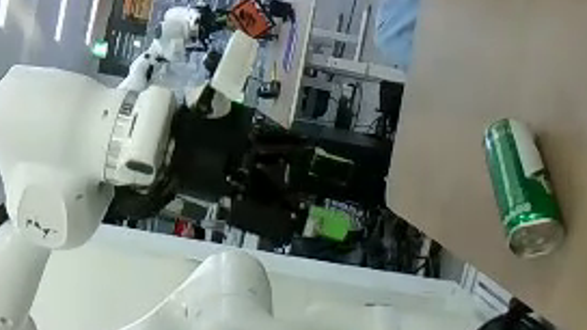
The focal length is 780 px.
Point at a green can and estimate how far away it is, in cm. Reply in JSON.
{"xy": [525, 188], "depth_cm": 63.0}
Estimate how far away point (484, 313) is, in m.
1.011
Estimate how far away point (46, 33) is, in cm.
551.8
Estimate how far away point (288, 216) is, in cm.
66.8
